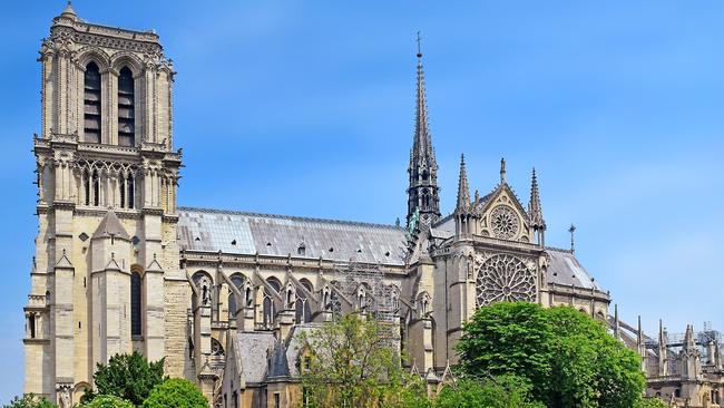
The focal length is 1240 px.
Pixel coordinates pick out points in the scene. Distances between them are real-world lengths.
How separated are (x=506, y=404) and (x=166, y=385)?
2119cm

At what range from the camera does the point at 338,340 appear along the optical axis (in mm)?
64250

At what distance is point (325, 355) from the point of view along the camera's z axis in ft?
211

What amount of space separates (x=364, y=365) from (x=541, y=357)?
19364mm

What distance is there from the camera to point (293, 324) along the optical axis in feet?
261

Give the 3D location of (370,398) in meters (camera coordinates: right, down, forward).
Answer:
(0.41, 9.55, 60.88)

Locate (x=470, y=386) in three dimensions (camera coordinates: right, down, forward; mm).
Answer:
(6167, 10341, 70375)

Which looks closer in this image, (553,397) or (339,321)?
(339,321)

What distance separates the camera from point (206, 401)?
76188 mm

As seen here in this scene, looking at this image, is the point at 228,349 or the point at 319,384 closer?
the point at 319,384

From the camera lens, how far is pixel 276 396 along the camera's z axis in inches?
2719

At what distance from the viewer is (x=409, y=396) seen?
61.8 metres

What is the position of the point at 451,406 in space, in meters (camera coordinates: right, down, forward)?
(4.87, 10.99, 67.38)

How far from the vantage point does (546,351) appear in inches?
3063

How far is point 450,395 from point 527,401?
5490 mm

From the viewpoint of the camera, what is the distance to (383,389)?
195 feet

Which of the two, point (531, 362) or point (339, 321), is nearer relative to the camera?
point (339, 321)

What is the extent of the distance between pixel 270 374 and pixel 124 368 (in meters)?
13.0

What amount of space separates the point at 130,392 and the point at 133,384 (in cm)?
58

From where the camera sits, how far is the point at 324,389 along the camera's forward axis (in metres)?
60.9

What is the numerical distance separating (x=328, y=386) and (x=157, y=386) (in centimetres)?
1818
